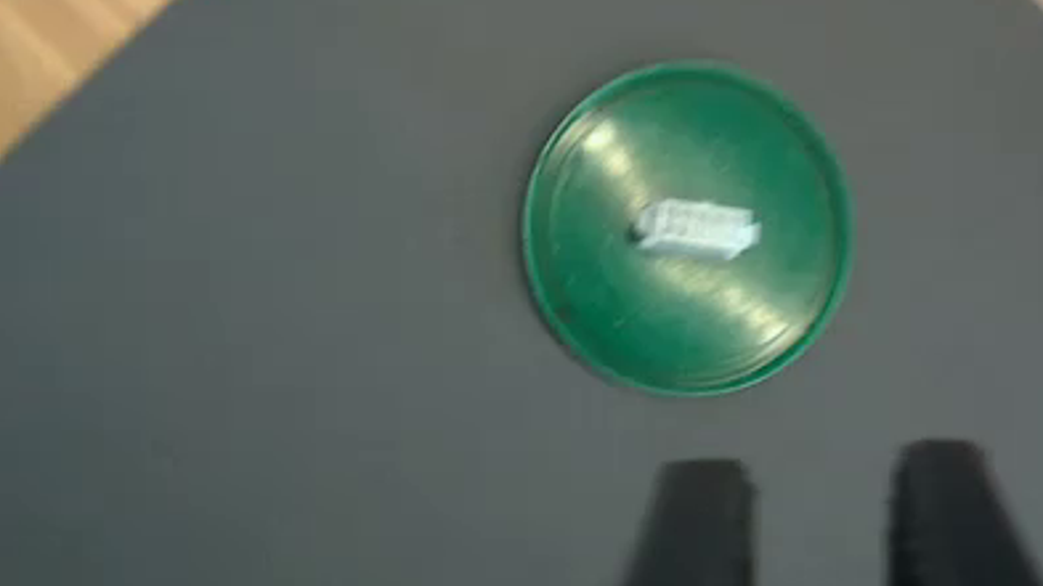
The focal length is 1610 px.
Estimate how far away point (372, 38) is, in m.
0.402
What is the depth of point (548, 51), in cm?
41.0
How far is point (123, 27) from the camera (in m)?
0.391
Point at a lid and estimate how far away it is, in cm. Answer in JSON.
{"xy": [585, 295], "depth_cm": 40.4}
